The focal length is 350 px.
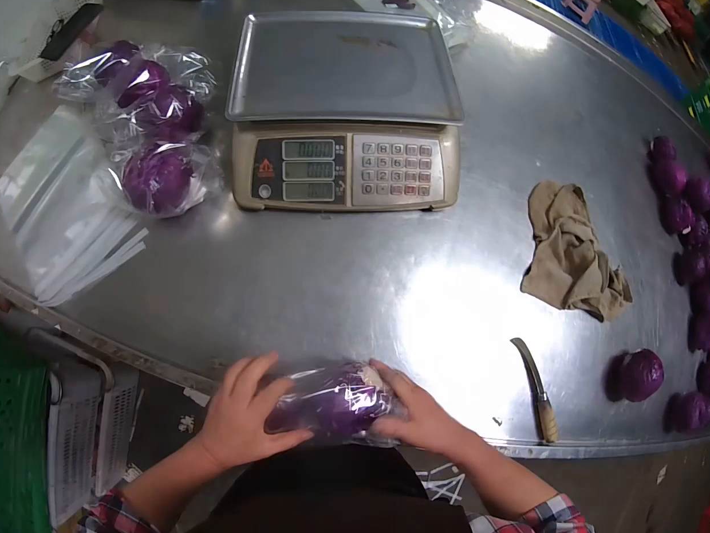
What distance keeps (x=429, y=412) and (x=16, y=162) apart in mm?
912

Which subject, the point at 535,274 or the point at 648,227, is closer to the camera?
the point at 535,274

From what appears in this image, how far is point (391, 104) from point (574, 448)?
2.093 ft

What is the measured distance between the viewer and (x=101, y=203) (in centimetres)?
48.4

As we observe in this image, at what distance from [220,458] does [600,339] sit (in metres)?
0.659

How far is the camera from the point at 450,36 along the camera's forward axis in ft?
1.941

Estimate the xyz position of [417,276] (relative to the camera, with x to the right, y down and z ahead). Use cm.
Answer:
(9.4, 1.5, 52.2)

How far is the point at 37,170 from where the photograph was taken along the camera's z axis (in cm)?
47.9

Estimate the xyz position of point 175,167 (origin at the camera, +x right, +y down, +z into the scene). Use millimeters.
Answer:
(-239, -133, 416)

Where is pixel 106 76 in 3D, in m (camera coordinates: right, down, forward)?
(-0.450, -0.353, 0.456)

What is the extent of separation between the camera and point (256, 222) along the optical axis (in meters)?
0.516

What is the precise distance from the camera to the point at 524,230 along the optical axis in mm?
564

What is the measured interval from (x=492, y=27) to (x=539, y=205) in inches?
67.20

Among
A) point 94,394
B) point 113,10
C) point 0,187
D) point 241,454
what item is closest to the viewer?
point 241,454

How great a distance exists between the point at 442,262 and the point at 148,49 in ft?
2.204

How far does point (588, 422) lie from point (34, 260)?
107.0 cm

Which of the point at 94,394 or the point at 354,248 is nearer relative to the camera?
the point at 354,248

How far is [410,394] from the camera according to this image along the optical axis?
1.261ft

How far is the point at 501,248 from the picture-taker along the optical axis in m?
0.551

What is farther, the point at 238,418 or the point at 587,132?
the point at 587,132

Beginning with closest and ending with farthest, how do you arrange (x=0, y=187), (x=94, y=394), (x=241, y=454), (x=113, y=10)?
(x=241, y=454) < (x=0, y=187) < (x=113, y=10) < (x=94, y=394)

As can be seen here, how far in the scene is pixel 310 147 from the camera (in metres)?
0.478

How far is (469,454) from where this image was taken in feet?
1.124
